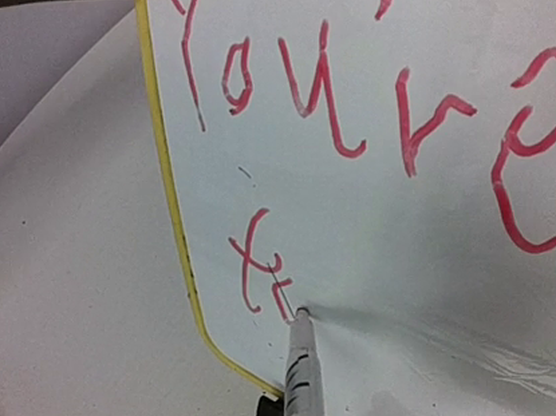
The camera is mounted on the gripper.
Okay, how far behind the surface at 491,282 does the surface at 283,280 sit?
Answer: 54 mm
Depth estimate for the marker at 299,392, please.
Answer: 108 mm
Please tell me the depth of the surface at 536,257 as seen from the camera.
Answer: 92 mm
